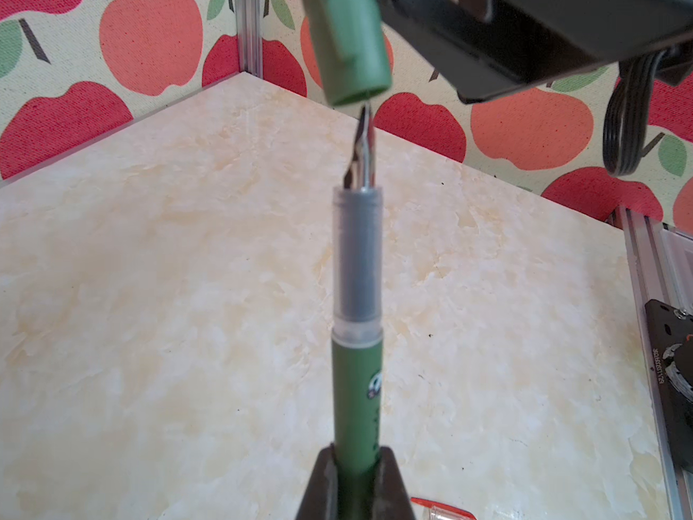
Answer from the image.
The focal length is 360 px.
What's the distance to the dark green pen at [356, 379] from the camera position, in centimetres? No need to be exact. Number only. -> 8
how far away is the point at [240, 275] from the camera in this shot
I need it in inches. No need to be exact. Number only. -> 15
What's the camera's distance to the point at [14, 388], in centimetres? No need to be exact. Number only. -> 27
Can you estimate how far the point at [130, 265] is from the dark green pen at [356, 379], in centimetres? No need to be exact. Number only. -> 36
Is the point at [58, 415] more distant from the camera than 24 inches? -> No
